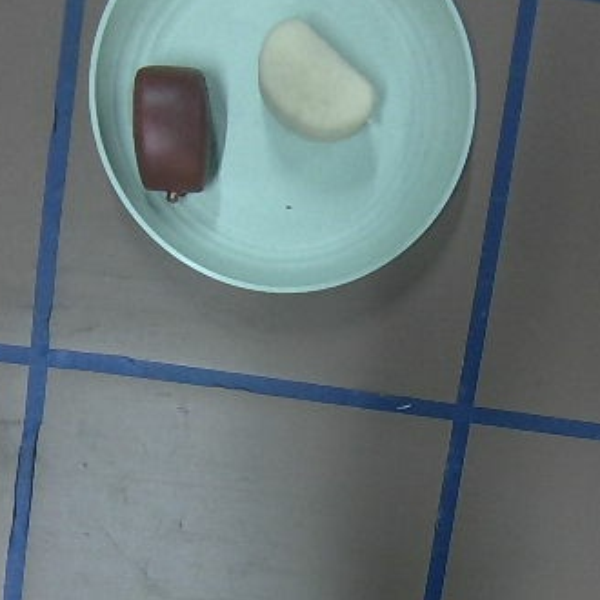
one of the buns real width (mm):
44
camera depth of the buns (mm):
437
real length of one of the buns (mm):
65
